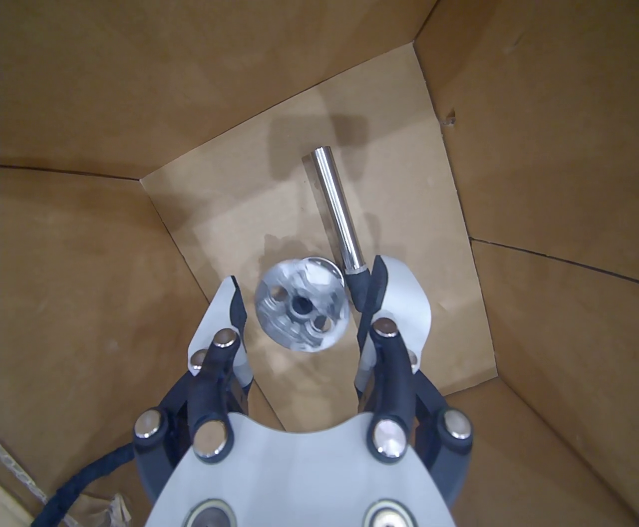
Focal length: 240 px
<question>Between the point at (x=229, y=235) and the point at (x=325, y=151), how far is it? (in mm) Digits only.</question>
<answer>98</answer>
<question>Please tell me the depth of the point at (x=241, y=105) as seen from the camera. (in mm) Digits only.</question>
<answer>140</answer>
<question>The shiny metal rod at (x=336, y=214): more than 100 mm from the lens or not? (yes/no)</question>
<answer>Yes.</answer>
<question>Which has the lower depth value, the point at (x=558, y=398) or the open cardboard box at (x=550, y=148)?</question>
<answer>open cardboard box at (x=550, y=148)</answer>
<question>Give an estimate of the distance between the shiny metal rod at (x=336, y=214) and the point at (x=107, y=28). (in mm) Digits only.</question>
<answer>139</answer>
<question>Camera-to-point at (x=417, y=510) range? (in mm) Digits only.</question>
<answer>45</answer>
